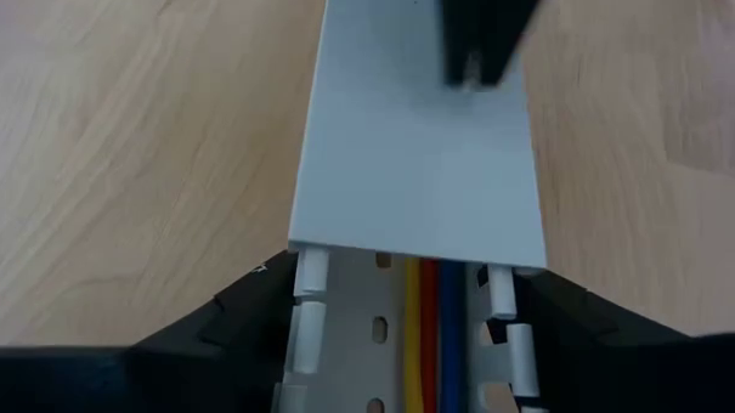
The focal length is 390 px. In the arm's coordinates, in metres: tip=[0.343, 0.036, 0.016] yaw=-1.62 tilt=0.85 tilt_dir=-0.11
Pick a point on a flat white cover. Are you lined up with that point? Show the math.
Flat white cover: pixel (419, 158)
Spot straight below the gripper: (385, 266)
Gap right in the picture: about 0.002 m
Gap up in the picture: about 0.011 m
Picture right, in the arm's axes = (cos(yaw), sin(yaw)) = (cos(-1.62), sin(-1.62)) = (-0.049, -0.999)
Picture up, in the arm's axes = (-sin(yaw), cos(yaw)) = (0.999, -0.049)
Move = gap right * picture right + gap up * picture up = 0.002 * (-0.049, -0.999) + 0.011 * (0.999, -0.049) = (0.011, -0.003) m
New position = tip + move = (0.343, 0.036) + (0.011, -0.003) = (0.354, 0.033) m
Length of the move = sqrt(0.011^2 + (-0.003)^2) = 0.011 m
Lined up (within 0.02 m)? 0.011 < 0.02, so yes
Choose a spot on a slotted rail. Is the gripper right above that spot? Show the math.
Slotted rail: pixel (383, 340)
Spot straight below the gripper: (385, 266)
Gap right in the picture: about 0.001 m
Gap up in the picture: about -0.017 m
Picture right, in the arm's axes = (cos(yaw), sin(yaw)) = (cos(-1.62), sin(-1.62)) = (-0.049, -0.999)
Picture up, in the arm's axes = (-sin(yaw), cos(yaw)) = (0.999, -0.049)
Move = gap right * picture right + gap up * picture up = 0.001 * (-0.049, -0.999) + (-0.017) * (0.999, -0.049) = (-0.017, 0.000) m
New position = tip + move = (0.343, 0.036) + (-0.017, 0.000) = (0.326, 0.036) m
Length of the move = sqrt((-0.017)^2 + 0.000^2) = 0.017 m
Lined up (within 0.02 m)? 0.017 < 0.02, so yes
